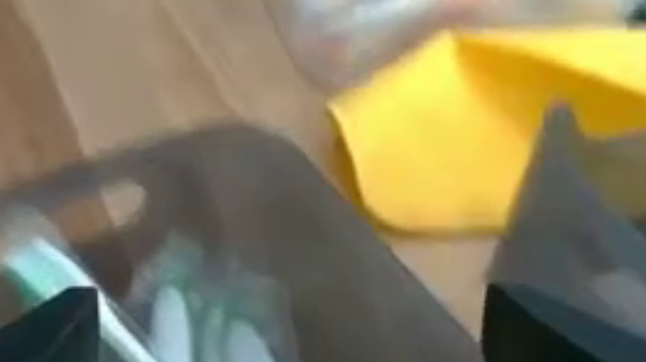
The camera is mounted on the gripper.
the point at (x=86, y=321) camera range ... 9 cm
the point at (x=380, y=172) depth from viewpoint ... 33 cm
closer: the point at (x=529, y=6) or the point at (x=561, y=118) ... the point at (x=561, y=118)
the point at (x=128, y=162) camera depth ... 22 cm
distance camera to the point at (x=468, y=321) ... 31 cm
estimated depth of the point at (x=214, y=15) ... 42 cm
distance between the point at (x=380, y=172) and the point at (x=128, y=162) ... 13 cm
